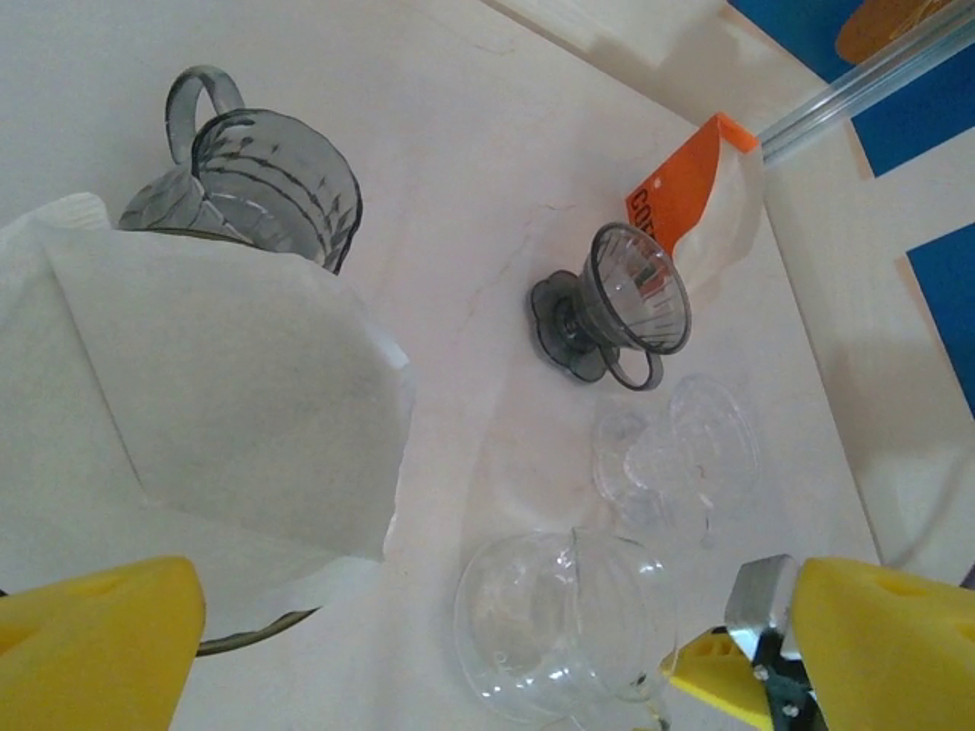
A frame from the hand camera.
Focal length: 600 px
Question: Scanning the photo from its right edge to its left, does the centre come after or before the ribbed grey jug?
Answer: Before.

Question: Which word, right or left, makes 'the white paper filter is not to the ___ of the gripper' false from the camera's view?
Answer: Left.

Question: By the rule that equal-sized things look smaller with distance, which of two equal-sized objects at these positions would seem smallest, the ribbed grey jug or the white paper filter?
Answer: The ribbed grey jug.

